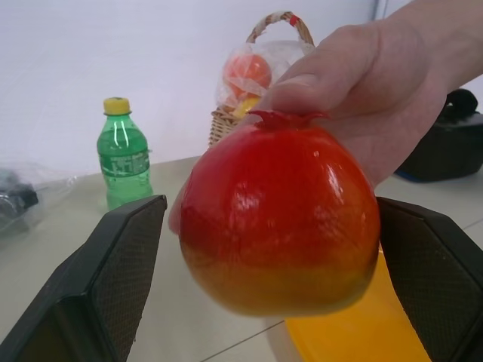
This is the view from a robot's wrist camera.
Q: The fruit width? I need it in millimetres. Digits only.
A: 60
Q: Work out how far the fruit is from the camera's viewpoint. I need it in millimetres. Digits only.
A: 78
